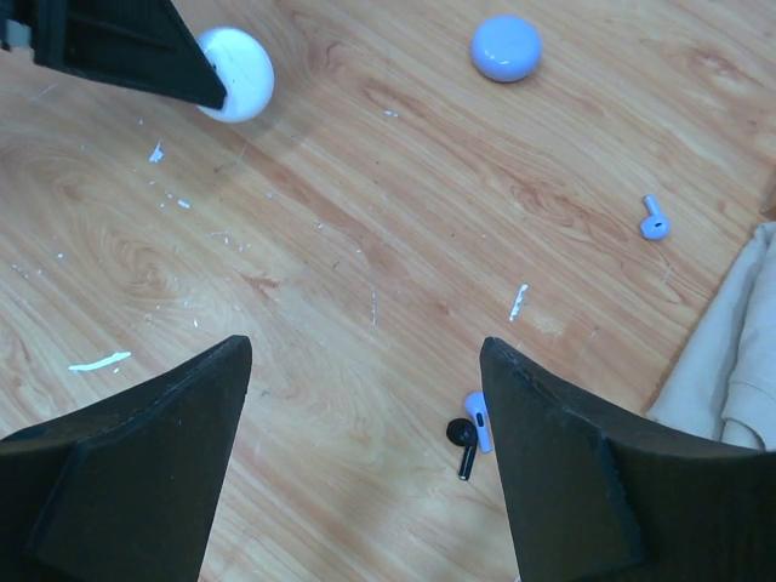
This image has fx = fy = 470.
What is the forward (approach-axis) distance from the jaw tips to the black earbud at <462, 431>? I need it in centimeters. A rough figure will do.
3 centimeters or so.

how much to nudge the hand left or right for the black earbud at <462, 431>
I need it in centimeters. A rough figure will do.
My estimate is 5 centimeters to the right.

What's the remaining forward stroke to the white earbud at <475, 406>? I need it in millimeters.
I'd say 38 millimeters.

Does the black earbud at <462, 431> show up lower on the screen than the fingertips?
Yes.

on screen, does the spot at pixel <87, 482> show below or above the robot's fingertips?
In the photo, the spot at pixel <87, 482> is below the robot's fingertips.

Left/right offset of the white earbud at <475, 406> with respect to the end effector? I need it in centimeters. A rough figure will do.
Looks like 6 centimeters to the right.

